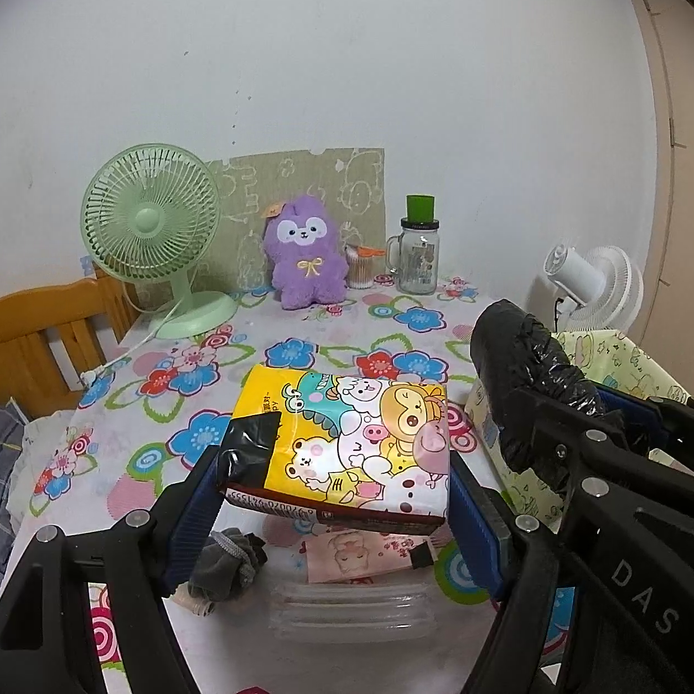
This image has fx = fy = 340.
A person faces the camera. To push the white fan at (604, 285) toward the purple plush, which way should they slide it, their left or right?
right

To swap the places of the purple plush and the white fan at (604, 285), which way in the image must the purple plush move, left or right?
right

Told to pick the object farther left in the photo, which should the robot choose: the yellow cartoon-print tissue pack or the green fan at (152, 210)?
the green fan

If this photo were mirrored by mistake, on which side of the green fan at (152, 210) would the pink packet at (352, 552) appear, left or right?
left

